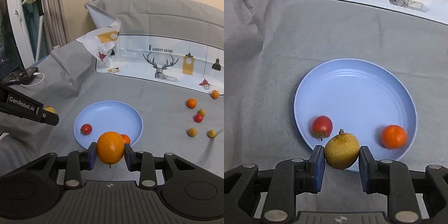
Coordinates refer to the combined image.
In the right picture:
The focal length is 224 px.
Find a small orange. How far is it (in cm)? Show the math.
Pixel: (393, 136)
Edge pixels: (393, 124), (393, 149)
Span in the image = 149 - 124 = 25 px
Actual span ≈ 3.7 cm
Distance from the camera = focal length × actual span / span in the image = 224 × 3.7 / 25 = 33.2 cm
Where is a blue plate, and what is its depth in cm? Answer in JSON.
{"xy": [355, 88], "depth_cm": 38.4}
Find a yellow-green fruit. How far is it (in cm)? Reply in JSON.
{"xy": [342, 150], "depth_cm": 13.7}
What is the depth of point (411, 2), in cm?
58.8
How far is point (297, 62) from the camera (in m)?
0.402
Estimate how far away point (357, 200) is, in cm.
29.4
